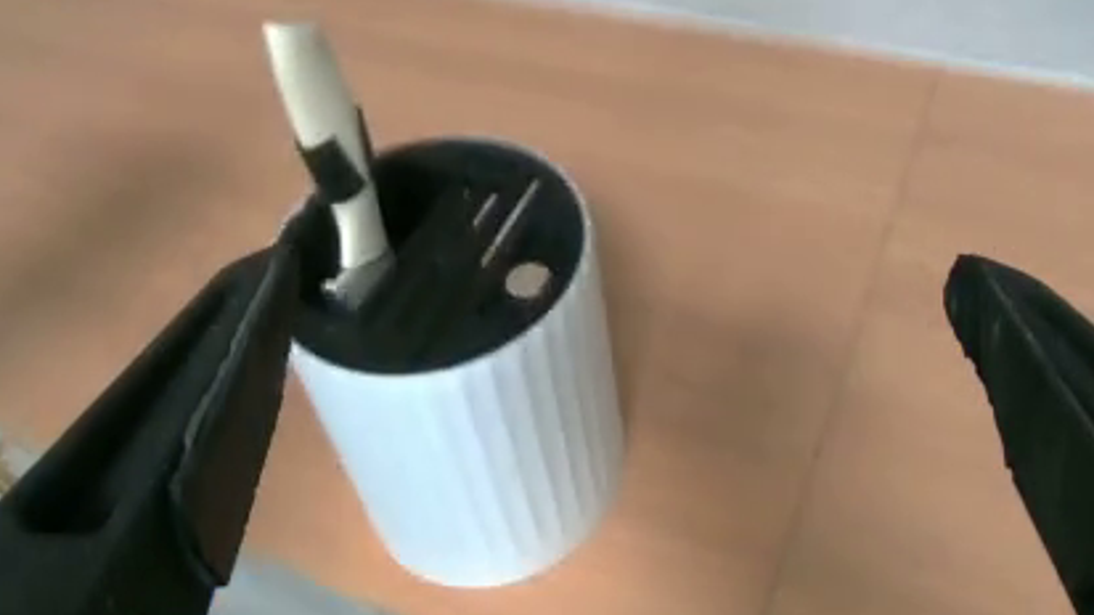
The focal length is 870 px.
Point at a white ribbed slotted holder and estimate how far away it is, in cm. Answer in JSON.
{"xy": [478, 444], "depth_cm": 38.0}
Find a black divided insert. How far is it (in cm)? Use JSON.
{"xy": [443, 314], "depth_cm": 36.5}
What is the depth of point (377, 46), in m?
0.90
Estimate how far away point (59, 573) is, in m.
0.07
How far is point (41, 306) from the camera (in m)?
0.70
